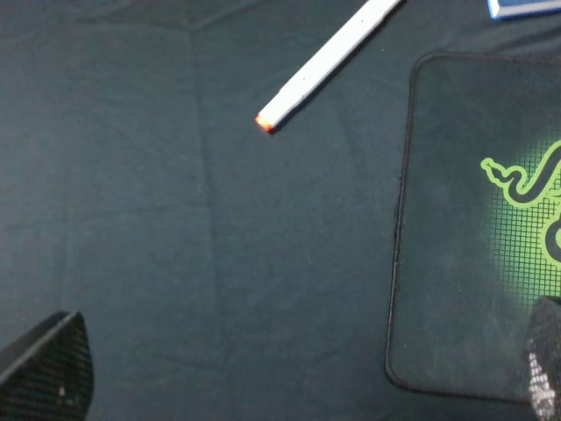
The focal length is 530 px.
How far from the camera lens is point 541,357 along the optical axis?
11.6cm

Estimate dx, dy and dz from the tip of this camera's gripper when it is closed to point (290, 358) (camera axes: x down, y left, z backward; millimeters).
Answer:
(72, 0, -254)

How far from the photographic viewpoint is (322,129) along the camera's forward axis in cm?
39.6

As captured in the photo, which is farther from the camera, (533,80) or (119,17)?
(119,17)

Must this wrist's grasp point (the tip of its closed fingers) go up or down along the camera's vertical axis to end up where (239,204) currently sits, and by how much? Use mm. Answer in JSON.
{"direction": "up", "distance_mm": 37}

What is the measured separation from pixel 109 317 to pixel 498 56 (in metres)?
0.343

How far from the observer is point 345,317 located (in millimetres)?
378

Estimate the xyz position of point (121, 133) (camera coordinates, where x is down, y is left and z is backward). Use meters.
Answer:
(-0.061, 0.125, -0.406)

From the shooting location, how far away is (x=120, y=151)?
0.404 meters

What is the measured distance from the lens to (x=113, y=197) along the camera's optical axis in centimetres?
39.9

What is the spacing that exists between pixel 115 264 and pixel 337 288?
164 millimetres

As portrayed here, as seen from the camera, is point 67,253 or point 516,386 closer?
point 516,386

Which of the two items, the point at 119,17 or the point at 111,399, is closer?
the point at 111,399

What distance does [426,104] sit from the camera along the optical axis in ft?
1.291

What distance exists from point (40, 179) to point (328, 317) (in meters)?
0.238

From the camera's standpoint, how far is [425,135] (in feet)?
1.280

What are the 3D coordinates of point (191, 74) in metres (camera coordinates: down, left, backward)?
(-0.106, 0.072, -0.408)

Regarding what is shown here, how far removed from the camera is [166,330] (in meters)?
0.385

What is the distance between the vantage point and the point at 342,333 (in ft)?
1.238

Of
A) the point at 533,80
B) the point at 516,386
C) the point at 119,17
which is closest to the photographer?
the point at 516,386

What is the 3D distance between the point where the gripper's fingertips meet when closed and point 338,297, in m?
0.260

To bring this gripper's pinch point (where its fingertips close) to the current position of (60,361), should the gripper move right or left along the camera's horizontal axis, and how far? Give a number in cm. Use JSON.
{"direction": "left", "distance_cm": 4.9}

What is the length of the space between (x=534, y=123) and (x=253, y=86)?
8.13 inches

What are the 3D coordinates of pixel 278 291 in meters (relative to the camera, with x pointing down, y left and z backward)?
(0.056, 0.005, -0.383)

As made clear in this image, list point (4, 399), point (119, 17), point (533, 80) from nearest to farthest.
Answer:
1. point (4, 399)
2. point (533, 80)
3. point (119, 17)

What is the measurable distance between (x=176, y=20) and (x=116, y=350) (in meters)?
0.252

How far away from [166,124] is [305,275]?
154 millimetres
